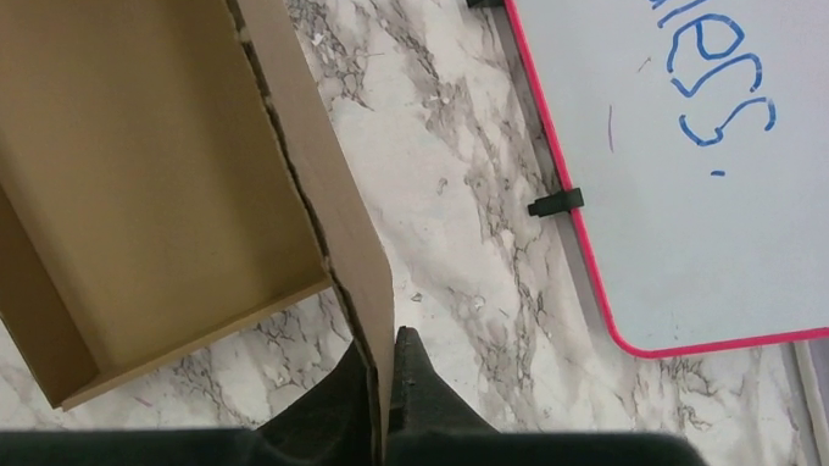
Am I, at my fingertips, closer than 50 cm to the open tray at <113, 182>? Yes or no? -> Yes
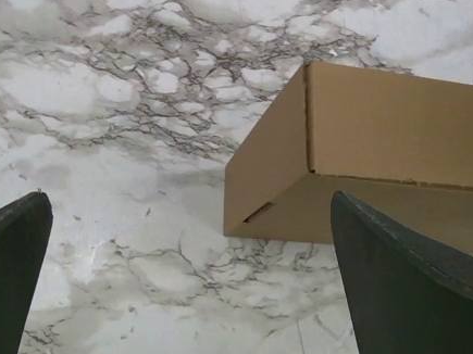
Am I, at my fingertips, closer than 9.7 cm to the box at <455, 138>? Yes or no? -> No
